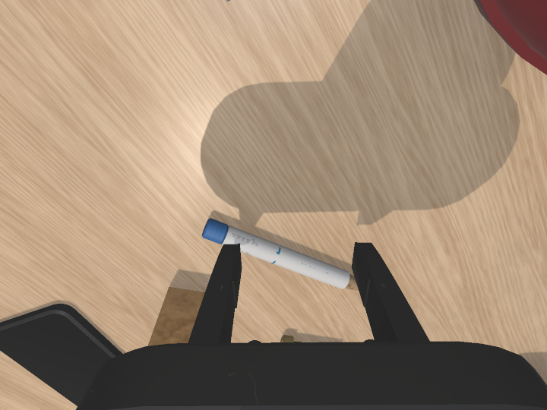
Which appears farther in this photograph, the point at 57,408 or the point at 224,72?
the point at 57,408

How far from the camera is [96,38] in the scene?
13.7cm

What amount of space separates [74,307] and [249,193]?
152 mm

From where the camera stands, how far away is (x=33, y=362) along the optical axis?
24.2cm

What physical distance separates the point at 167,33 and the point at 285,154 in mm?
74

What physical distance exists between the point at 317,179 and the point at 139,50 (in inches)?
4.00

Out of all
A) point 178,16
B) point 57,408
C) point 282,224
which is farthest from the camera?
point 57,408

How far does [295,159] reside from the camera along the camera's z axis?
167 mm

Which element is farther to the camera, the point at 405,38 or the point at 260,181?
the point at 260,181

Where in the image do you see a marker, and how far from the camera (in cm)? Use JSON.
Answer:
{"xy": [279, 254], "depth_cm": 18.6}

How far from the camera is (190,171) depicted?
17.0 centimetres

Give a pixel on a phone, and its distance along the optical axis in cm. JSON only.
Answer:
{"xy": [57, 348], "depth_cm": 23.3}

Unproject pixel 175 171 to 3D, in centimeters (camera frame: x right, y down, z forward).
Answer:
(-5.1, -1.8, 17.0)

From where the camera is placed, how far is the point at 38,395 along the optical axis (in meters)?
0.280

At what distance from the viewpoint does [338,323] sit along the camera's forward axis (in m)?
0.234

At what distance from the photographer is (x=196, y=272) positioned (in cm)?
20.7

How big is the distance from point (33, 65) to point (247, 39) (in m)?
0.094

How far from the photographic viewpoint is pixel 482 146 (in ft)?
0.538

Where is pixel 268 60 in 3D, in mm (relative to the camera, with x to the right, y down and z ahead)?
(-2, -63, 142)
